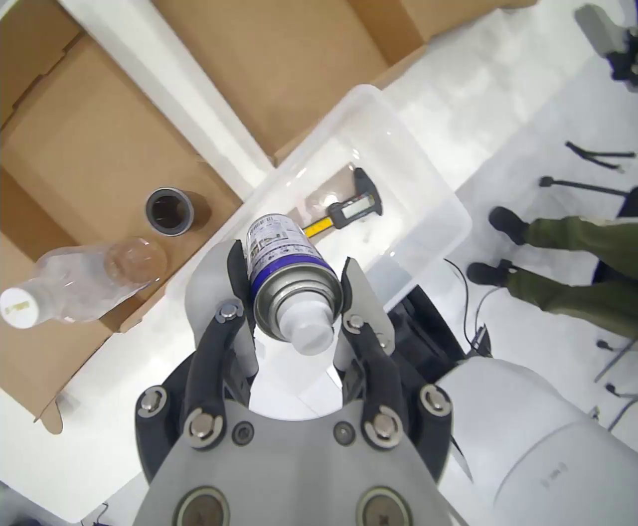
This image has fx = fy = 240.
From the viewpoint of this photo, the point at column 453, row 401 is 0.430 metres away.
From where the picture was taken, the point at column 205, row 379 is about 0.072 metres away.
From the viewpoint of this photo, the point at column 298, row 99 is 0.301 metres away.
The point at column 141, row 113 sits 0.279 metres from the camera.
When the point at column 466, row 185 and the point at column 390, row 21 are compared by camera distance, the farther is the point at column 466, row 185.
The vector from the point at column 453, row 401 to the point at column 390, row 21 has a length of 0.595 metres.
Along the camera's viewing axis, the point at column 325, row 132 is 0.225 metres out.
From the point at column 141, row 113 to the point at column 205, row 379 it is 0.346 metres.
